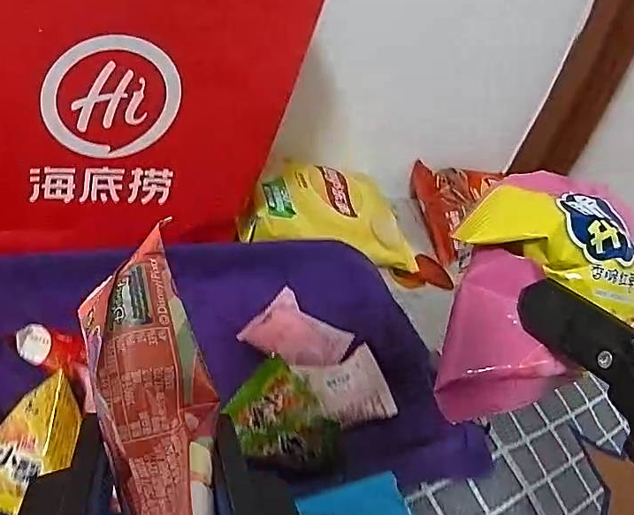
Find the distance between the spot at pixel (405, 143) and the thin red snack packet at (164, 437).
approx. 0.549 m
Locate a yellow chip bag with one point.
(324, 208)
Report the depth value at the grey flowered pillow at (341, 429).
I don't see a grey flowered pillow.
